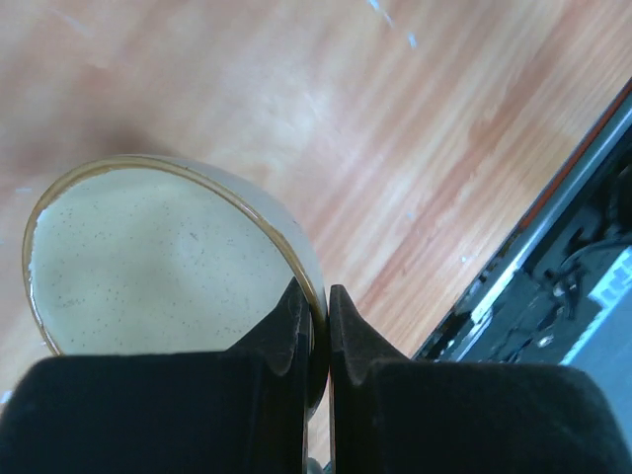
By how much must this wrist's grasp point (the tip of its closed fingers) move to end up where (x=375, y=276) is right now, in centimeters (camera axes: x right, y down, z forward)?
(3.6, 0.5, 10.6)

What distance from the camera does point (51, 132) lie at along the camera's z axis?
0.18 m

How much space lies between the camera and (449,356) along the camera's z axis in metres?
0.30

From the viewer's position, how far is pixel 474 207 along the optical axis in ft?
0.86

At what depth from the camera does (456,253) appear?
0.27 meters

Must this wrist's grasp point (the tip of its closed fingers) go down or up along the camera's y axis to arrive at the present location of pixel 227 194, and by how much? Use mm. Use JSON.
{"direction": "up", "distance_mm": 31}

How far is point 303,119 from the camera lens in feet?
0.69

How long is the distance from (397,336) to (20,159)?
0.796ft

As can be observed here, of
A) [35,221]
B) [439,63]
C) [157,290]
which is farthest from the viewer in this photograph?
[439,63]

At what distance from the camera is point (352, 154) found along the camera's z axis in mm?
225

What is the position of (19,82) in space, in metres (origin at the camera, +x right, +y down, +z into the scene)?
(-0.135, -0.070, 0.169)

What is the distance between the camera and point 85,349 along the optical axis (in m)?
0.15

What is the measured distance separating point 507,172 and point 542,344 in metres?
0.16

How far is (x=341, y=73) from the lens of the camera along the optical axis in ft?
0.69

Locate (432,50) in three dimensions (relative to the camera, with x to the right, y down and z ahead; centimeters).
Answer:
(6.4, -11.0, 22.1)

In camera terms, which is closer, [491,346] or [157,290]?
[157,290]

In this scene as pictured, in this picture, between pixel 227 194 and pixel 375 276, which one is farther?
pixel 375 276

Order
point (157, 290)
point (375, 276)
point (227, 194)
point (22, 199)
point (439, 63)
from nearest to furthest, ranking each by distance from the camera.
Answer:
point (227, 194) < point (157, 290) < point (22, 199) < point (439, 63) < point (375, 276)

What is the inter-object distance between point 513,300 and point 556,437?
30.4 centimetres

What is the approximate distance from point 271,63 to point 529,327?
0.28m

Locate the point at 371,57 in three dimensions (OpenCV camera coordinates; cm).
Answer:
(2.7, -10.1, 21.2)

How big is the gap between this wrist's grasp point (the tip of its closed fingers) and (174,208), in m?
0.06

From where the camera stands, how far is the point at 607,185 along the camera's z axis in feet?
0.93

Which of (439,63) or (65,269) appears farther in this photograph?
(439,63)

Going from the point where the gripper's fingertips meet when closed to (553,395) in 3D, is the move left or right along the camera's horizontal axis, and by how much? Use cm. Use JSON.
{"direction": "right", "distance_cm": 2.0}

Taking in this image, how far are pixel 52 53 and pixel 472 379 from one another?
0.700 ft

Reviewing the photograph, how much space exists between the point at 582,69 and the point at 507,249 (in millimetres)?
130
